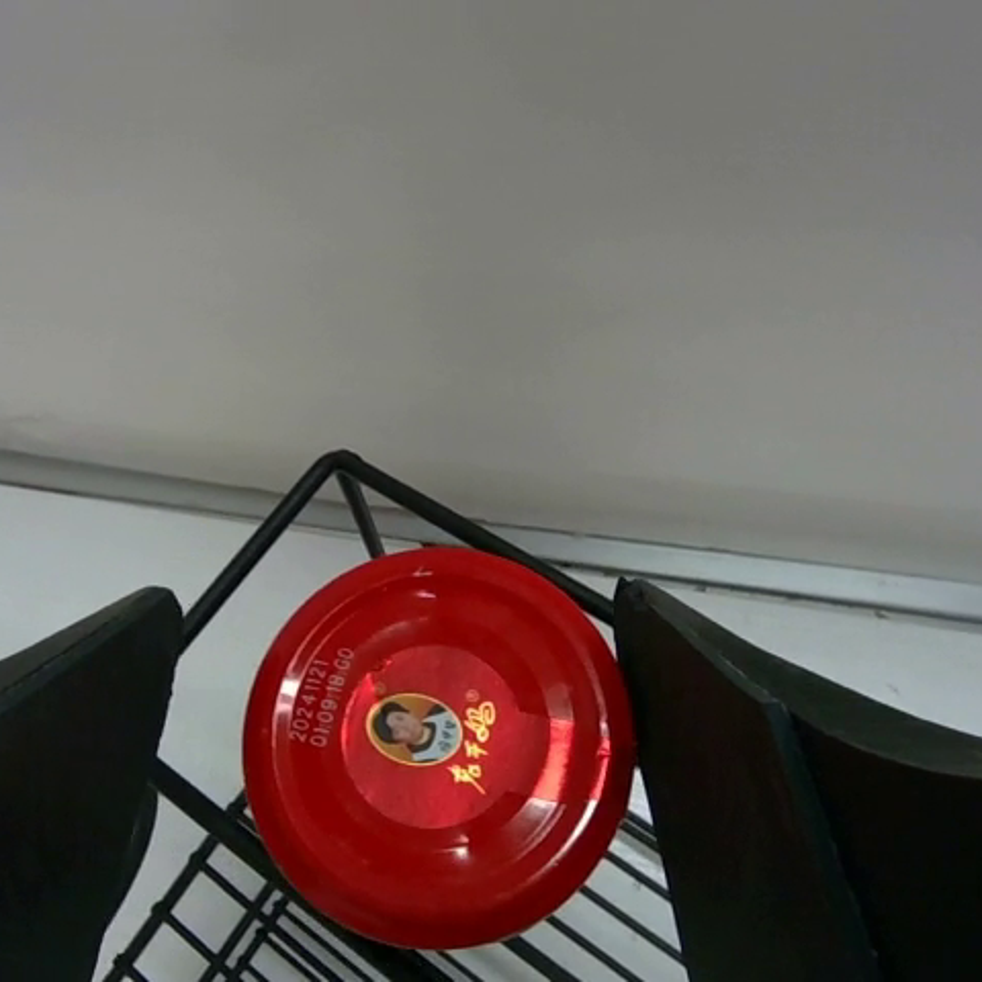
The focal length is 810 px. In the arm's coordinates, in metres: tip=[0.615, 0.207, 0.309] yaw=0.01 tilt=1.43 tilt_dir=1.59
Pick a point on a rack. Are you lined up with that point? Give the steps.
Rack: at (612, 931)
Spot straight below the gripper: (395, 601)
Offset right in the picture ~ 0.061 m
Offset up in the picture ~ -0.039 m
Picture right, in the arm's axes = (cos(yaw), sin(yaw)) = (cos(0.01), sin(0.01)) = (1.000, 0.010)
Picture up, in the arm's axes = (-sin(yaw), cos(yaw)) = (-0.010, 1.000)
Move = offset right * picture right + offset up * picture up = 0.061 * (1.000, 0.010) + (-0.039) * (-0.010, 1.000) = (0.061, -0.038) m
Goal = tip + move = (0.615, 0.207) + (0.061, -0.038) = (0.676, 0.169) m
Length of the move = sqrt(0.061**2 + (-0.038)**2) = 0.072 m
Lined up (within 0.02 m)? 0.072 >= 0.02, so no
